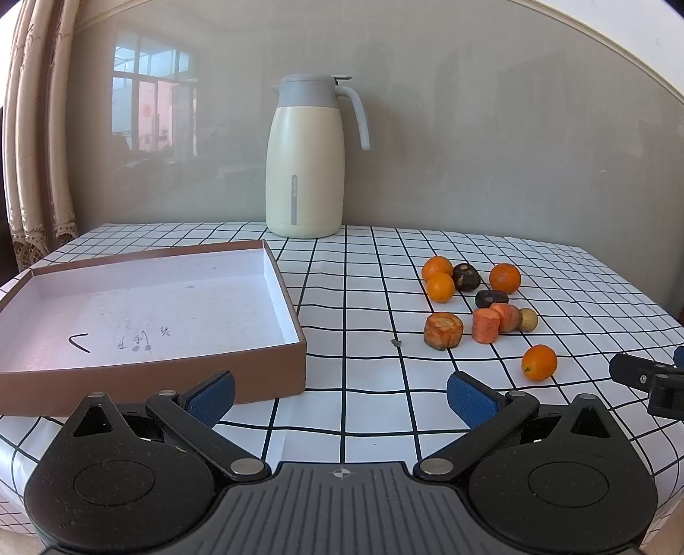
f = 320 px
- Which has the larger distance to the camera, the point at (441, 396) or the shallow box at (273, 274)? Reply in plain English.
- Probably the shallow box at (273, 274).
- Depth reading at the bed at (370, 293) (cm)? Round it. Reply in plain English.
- I can't tell, because I don't see any bed.
- i need the depth for the point at (176, 146)
Give it in cm. Round it. Reply in plain English.
- Somewhere near 57 centimetres.
